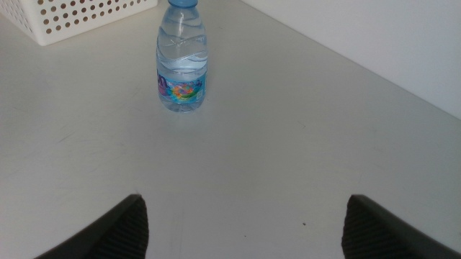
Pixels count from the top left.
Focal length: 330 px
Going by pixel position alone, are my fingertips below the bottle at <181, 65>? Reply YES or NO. YES
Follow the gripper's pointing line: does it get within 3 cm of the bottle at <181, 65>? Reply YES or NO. NO
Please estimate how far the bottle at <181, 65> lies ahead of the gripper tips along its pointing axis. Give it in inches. 11.8 in
